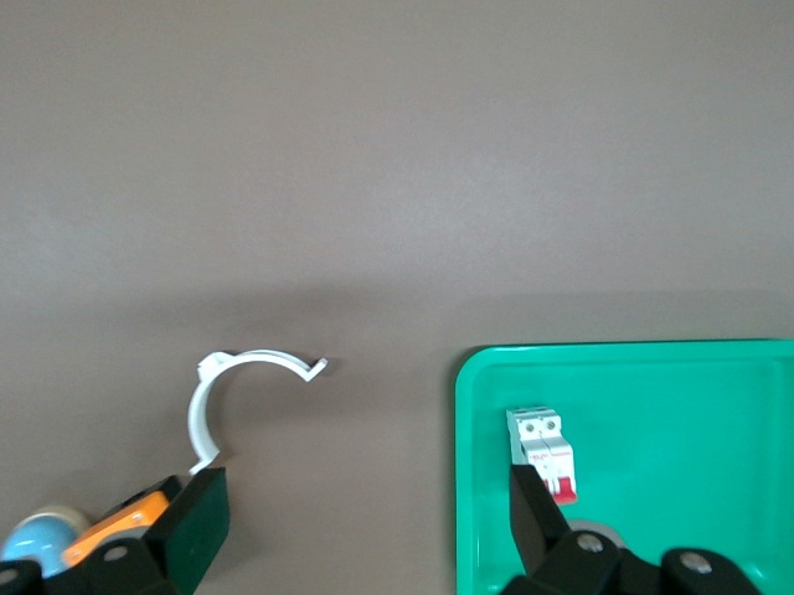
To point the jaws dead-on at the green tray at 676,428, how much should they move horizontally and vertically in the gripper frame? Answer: right 27.0 cm, down 9.1 cm
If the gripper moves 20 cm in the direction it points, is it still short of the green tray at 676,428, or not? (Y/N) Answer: Y
